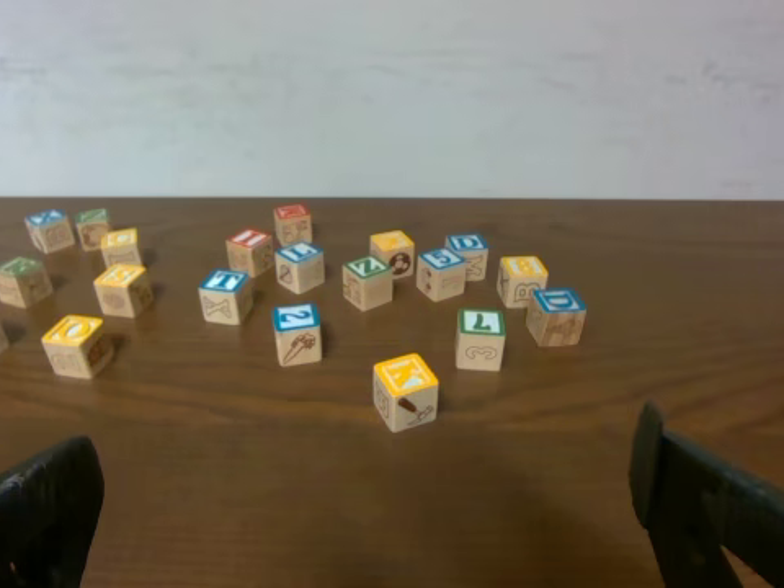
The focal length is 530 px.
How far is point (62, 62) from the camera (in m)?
0.552
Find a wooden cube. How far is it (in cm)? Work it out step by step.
Location: (404, 378)
Edges: (396, 357), (416, 425)
Apparent size = sqrt((416 - 396)**2 + (425 - 357)**2) = 71 px
Physical size ~ 4.1 cm
Distance from the camera = focal length * physical size / apparent size = 530 * 4.1 / 71 = 30.6 cm
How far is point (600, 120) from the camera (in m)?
0.556
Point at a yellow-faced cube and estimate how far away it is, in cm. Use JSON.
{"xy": [77, 345], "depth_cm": 33.9}
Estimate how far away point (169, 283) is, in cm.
46.0
